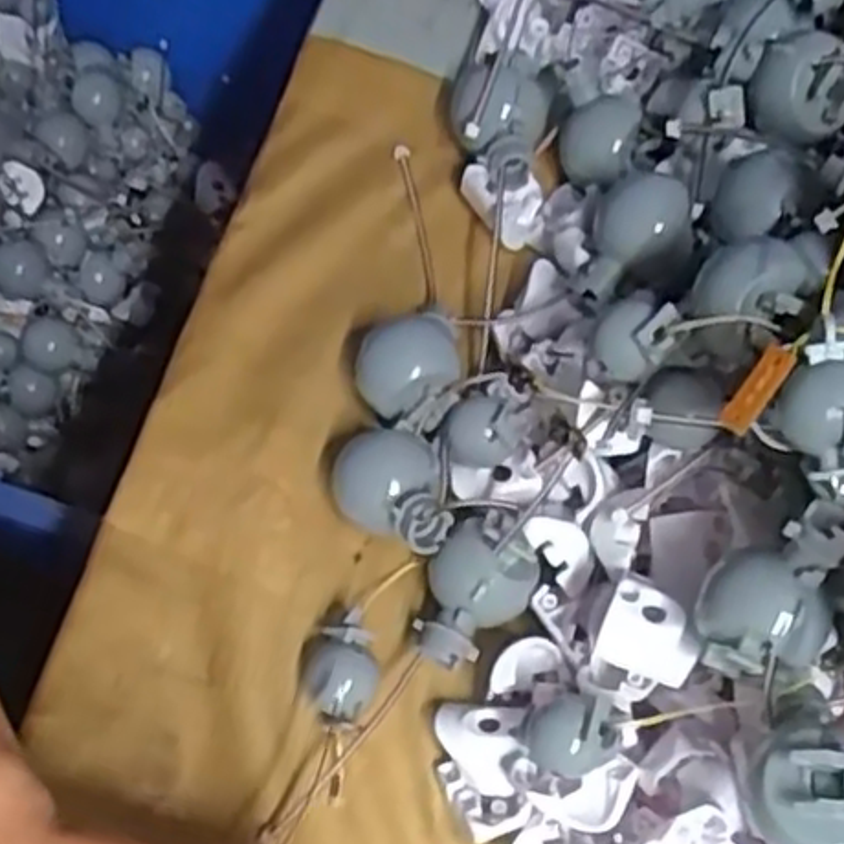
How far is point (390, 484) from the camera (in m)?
0.37
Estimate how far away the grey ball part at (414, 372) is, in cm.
39.2
